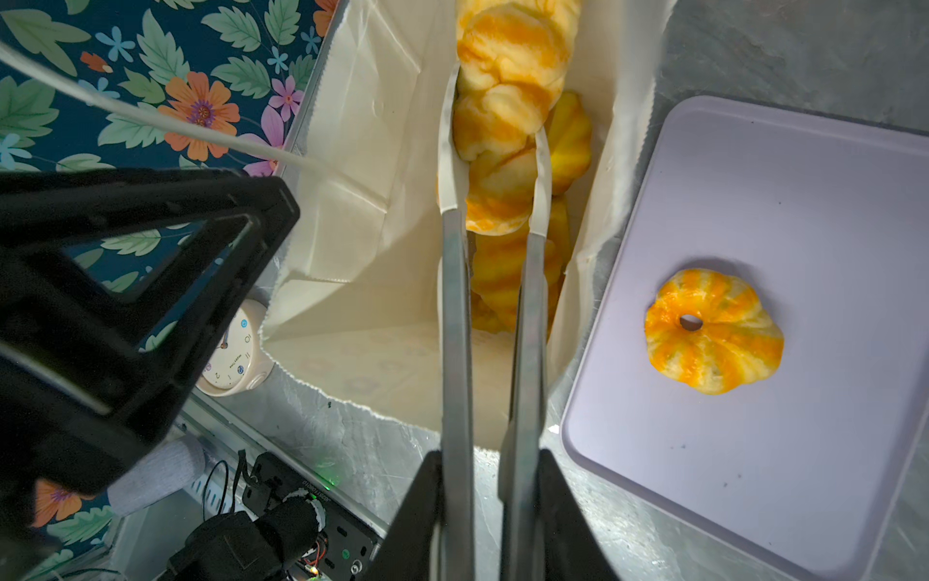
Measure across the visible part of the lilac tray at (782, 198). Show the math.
Physical size ≈ 39.2 cm
Edges: (707, 532), (842, 121)
Apparent size = √((842 - 707)² + (532 - 121)²) = 433 px
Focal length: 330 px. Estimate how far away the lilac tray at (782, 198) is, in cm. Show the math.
Distance = focal length × physical size / apparent size = 330 × 39.2 / 433 = 29.9 cm
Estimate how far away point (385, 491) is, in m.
0.403
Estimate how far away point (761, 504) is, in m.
0.304
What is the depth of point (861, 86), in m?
0.312
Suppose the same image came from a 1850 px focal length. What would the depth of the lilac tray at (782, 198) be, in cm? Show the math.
Distance = focal length × physical size / apparent size = 1850 × 39.2 / 433 = 167.5 cm
